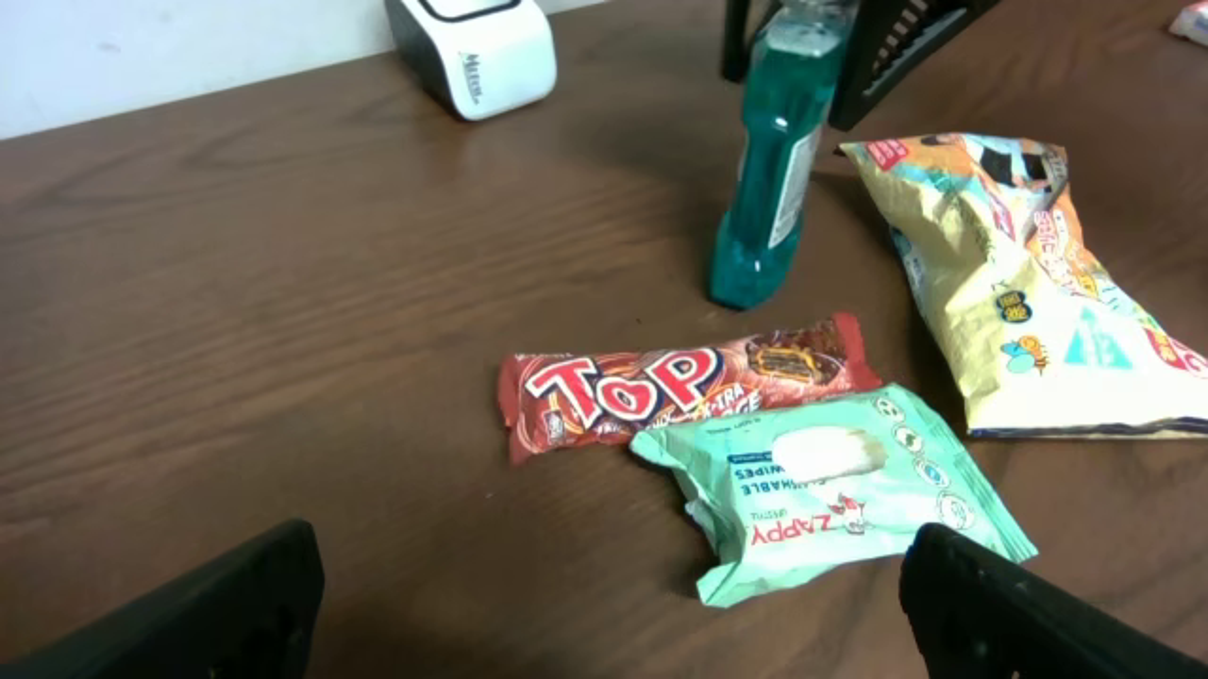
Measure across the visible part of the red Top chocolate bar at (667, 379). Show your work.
Real size: about 16.9 cm
Edges: (502, 411), (862, 342)
Size in pixels = sqrt((862 - 502)^2 + (411 - 342)^2) = 367 px
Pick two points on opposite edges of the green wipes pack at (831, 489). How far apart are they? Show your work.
Real size: about 6.1 cm
Edges: (818, 404), (843, 563)
Size in pixels = sqrt((843 - 818)^2 + (563 - 404)^2) = 161 px
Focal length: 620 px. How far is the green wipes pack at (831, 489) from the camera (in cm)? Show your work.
Distance = focal length * real size / size in pixels = 620 * 6.1 / 161 = 23.5 cm
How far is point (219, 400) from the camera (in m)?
0.277
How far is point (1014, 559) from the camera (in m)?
0.211
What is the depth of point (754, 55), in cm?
24.4
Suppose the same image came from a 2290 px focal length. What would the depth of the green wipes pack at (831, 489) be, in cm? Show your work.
Distance = focal length * real size / size in pixels = 2290 * 6.1 / 161 = 86.8 cm
